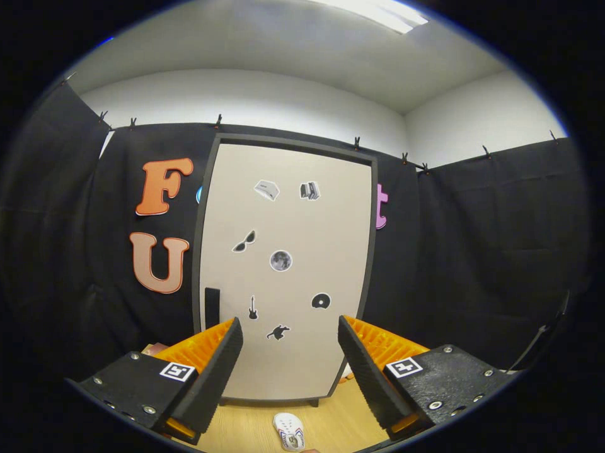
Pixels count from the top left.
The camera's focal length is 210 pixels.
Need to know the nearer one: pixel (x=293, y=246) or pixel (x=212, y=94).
Pixel (x=293, y=246) is nearer.
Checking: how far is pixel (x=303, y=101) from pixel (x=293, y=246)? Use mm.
Estimated: 1565 millimetres.
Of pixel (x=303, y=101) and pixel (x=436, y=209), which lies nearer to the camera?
Pixel (x=436, y=209), I think.
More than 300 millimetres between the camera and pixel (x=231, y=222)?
yes
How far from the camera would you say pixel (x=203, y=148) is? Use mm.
878 millimetres from the camera.
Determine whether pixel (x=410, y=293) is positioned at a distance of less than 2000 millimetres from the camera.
yes
